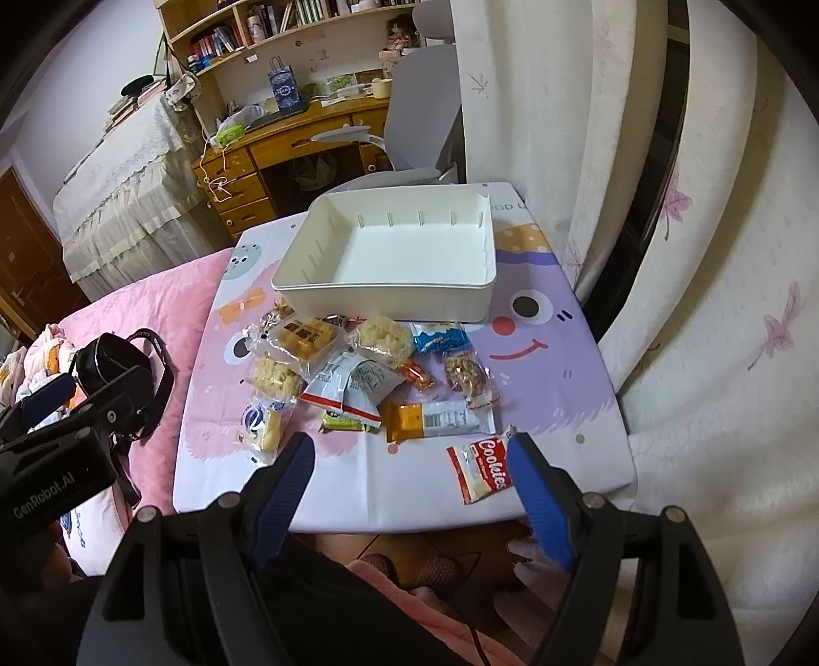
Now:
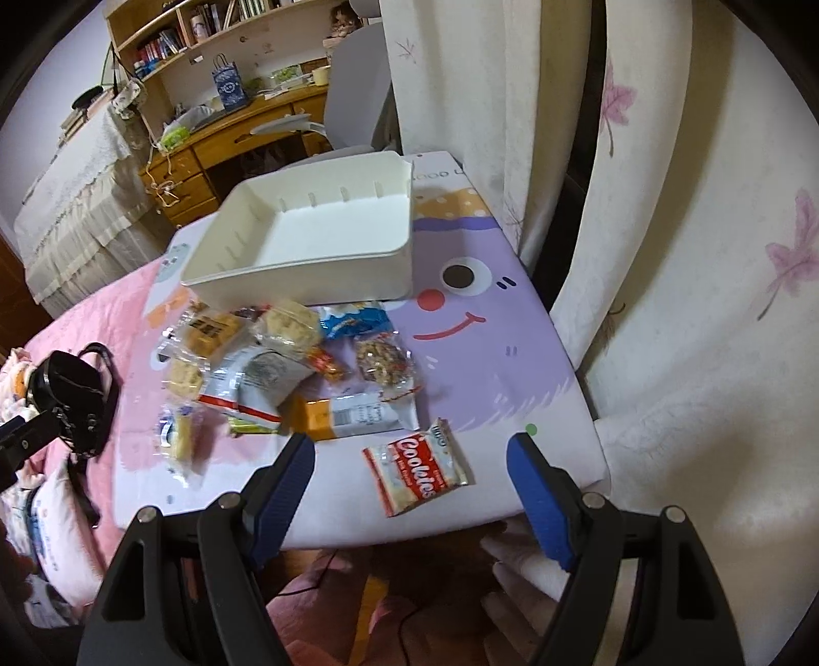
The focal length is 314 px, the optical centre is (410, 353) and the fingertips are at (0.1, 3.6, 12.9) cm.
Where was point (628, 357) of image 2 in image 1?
[658, 385]
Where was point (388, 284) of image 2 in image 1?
[473, 310]
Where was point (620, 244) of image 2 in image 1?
[663, 302]
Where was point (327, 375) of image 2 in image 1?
[418, 384]
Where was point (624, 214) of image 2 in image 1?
[669, 281]
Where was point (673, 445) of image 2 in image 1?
[689, 454]
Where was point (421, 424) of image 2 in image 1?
[496, 429]
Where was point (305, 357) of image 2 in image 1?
[398, 367]
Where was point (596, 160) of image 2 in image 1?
[653, 238]
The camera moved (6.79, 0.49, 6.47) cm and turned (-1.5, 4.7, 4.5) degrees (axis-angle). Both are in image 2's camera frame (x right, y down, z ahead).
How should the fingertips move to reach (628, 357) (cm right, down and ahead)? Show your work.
In image 1: (658, 385)
Lens distortion: too large to triangulate
Depth by eye ≈ 25.8 cm
Right of the camera ≈ 21.7 cm
Down from the camera ≈ 0.4 cm
From the fingertips = (right, down, depth) − fingertips = (21.7, 0.4, 25.8) − (0.1, 3.6, 12.9) = (21.6, -3.2, 12.9) cm
Would closing now pinch that exact spot? no
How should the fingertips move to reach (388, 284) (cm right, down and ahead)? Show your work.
In image 1: (473, 310)
Lens distortion: small
Corrected for the turn = (473, 310) rotated by (1.5, -4.7, -4.5) degrees = (443, 298)
Parallax in x = 443 − 388 = 55 px
Pixels from centre = 443 − 410 = 33 px
Depth = (focal length × move right − pixels from centre × move ahead) / parallax = (314 × 6.79 − 33 × 6.47) / 55 = (2132.06 − 213.51) / 55 = 1918.55 / 55 = 34.9 cm
Right of the camera ≈ -2.6 cm
Down from the camera ≈ -7.8 cm
From the fingertips = (right, down, depth) − fingertips = (-2.6, -7.8, 34.9) − (0.1, 3.6, 12.9) = (-2.7, -11.4, 22.0) cm
Would closing now pinch that exact spot? no
